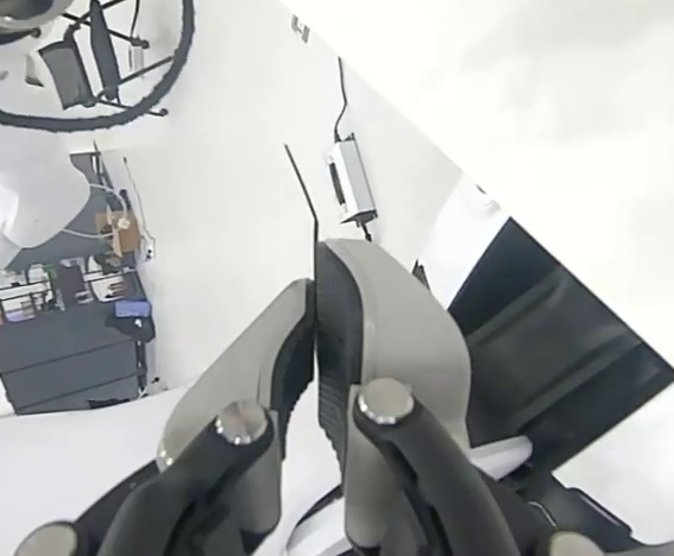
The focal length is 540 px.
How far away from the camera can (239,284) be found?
2.962 m

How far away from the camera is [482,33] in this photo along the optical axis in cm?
40.8

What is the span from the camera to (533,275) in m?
0.878

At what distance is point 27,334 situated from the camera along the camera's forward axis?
454.5 cm

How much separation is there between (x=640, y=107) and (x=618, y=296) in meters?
0.121

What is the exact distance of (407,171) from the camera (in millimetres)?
1538

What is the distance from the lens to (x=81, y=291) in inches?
186.18

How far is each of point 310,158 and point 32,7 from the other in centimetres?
190.2

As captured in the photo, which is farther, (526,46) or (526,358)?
(526,358)

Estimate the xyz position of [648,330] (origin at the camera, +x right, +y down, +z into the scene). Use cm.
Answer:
(20.0, 3.4, 35.2)

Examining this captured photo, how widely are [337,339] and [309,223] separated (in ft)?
6.683

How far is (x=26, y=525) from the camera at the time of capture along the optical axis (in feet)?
1.335

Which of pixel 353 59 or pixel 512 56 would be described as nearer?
pixel 512 56

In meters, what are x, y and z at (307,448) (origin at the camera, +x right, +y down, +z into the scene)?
(-0.031, 0.170, 0.528)

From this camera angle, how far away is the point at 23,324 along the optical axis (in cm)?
452.2

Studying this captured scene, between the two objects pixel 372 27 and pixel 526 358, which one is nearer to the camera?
pixel 372 27

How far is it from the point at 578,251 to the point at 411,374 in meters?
0.328
